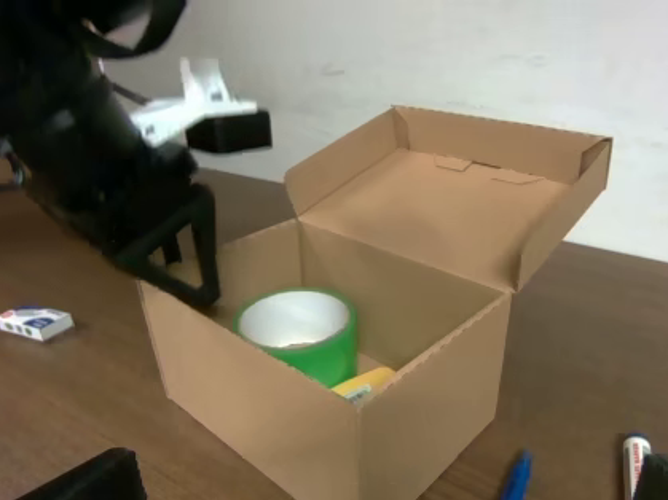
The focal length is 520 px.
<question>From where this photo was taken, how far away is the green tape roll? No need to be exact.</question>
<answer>377 millimetres</answer>
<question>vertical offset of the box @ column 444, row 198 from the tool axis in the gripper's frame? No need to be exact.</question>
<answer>33 millimetres down</answer>
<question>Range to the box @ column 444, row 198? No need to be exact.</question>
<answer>395 millimetres</answer>
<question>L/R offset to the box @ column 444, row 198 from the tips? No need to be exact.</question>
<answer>38 millimetres to the right</answer>
